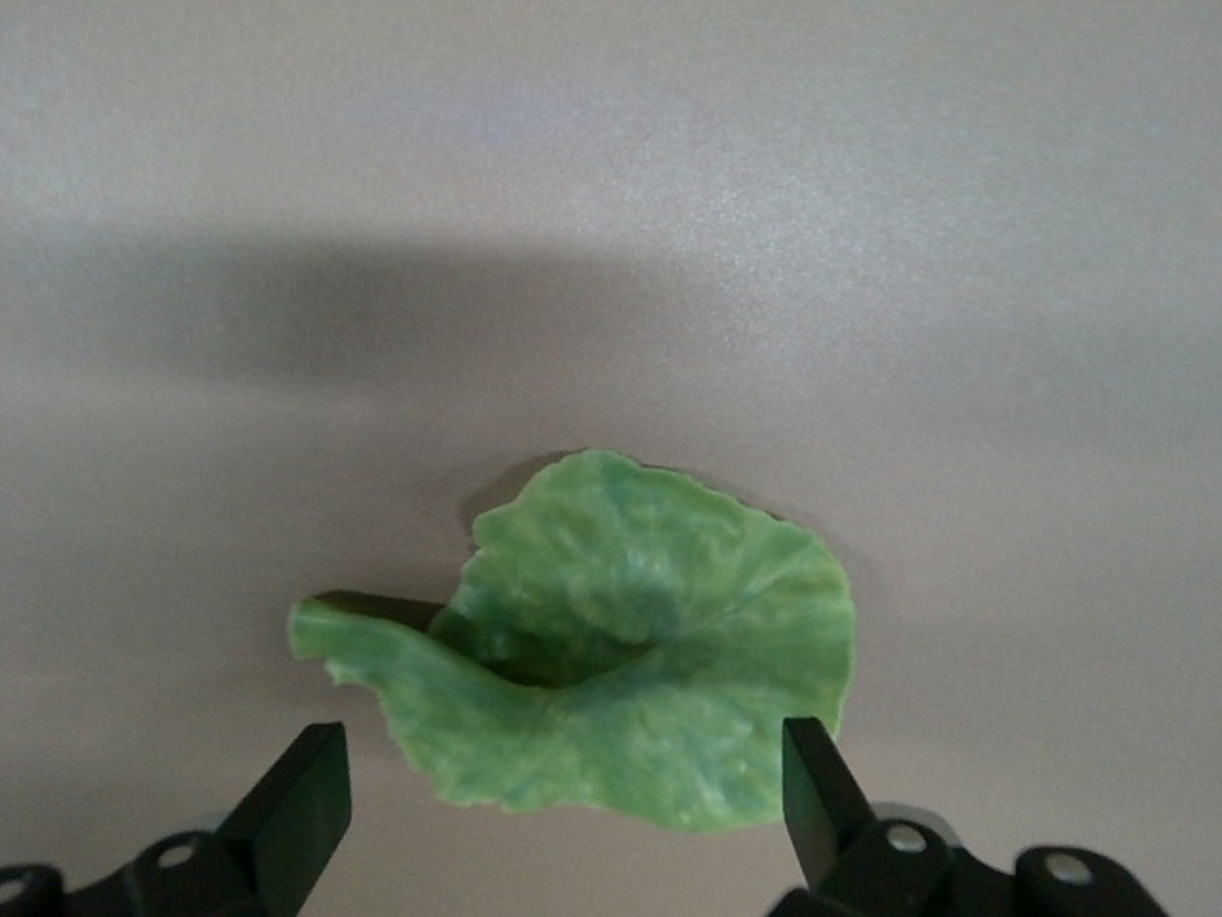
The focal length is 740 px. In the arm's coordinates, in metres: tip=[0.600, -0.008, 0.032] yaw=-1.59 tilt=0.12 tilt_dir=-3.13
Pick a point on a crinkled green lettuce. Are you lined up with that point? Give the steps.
Crinkled green lettuce: at (625, 644)
Going straight down, the gripper lands at: (573, 658)
Error right in the image ≈ 0.014 m
Error up in the image ≈ 0.003 m
Image right, in the arm's axes = (cos(yaw), sin(yaw)) = (cos(-1.59), sin(-1.59)) = (-0.019, -1.000)
Image up, in the arm's axes = (-sin(yaw), cos(yaw)) = (1.000, -0.019)
Move = error right × image right + error up × image up = 0.014 × (-0.019, -1.000) + 0.003 × (1.000, -0.019) = (0.003, -0.014) m
Goal = tip + move = (0.600, -0.008) + (0.003, -0.014) = (0.603, -0.022) m
Length of the move = √(0.003² + (-0.014)²) = 0.014 m
Lined up (within 0.02 m)? 0.014 < 0.02, so yes
